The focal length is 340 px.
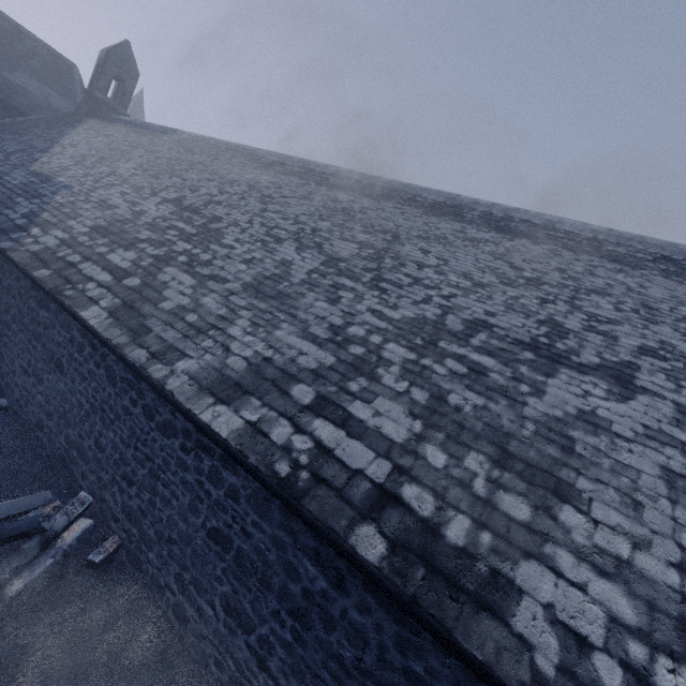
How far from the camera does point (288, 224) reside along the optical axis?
8.76 meters

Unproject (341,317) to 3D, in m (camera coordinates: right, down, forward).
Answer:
(-0.03, -0.43, 5.80)

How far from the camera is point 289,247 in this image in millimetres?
7824

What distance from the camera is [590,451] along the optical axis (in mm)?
3871

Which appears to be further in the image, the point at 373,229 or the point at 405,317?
the point at 373,229

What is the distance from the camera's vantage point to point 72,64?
22.5m

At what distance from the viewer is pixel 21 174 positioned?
37.8ft

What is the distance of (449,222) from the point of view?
357 inches

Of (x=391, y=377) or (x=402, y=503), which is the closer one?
(x=402, y=503)

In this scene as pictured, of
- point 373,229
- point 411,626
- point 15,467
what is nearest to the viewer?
point 411,626

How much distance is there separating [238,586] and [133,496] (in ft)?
7.14

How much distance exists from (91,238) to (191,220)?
223cm

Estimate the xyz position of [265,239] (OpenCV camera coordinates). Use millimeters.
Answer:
(-1828, -2434, 8070)

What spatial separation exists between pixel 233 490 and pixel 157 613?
203 centimetres

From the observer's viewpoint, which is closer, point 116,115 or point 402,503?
point 402,503

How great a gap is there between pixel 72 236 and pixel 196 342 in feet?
18.1

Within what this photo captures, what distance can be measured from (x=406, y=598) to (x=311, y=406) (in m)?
2.21

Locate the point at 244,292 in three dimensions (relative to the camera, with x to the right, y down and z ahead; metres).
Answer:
(-1.83, -0.95, 6.40)

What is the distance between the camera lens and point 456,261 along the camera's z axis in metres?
7.39

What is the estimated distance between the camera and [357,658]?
10.6 ft

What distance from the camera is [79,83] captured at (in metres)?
22.7

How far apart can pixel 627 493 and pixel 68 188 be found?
577 inches

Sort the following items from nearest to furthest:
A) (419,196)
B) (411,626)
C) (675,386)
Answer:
(411,626) < (675,386) < (419,196)
